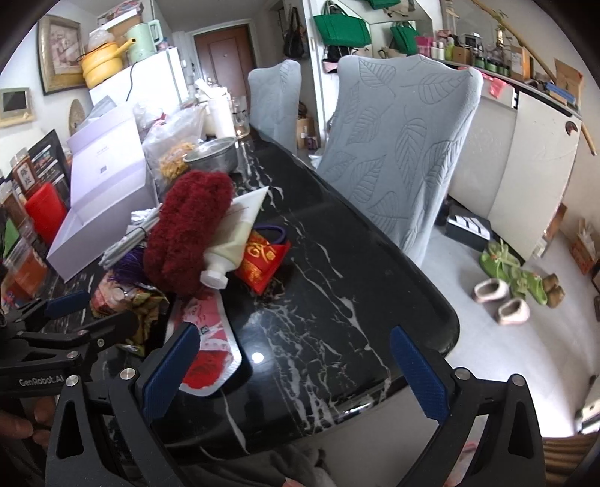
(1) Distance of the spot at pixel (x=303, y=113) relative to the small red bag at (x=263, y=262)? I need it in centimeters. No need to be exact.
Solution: 238 centimeters
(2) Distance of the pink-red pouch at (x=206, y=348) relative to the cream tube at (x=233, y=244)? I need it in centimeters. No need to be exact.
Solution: 8 centimeters
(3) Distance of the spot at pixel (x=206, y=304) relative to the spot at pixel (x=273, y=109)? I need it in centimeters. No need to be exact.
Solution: 74 centimeters
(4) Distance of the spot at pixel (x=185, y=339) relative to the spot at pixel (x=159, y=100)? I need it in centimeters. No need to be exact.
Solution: 125 centimeters
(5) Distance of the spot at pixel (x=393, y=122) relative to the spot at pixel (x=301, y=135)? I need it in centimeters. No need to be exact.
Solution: 195 centimeters
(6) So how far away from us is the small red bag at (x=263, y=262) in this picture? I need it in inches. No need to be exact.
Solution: 7 inches
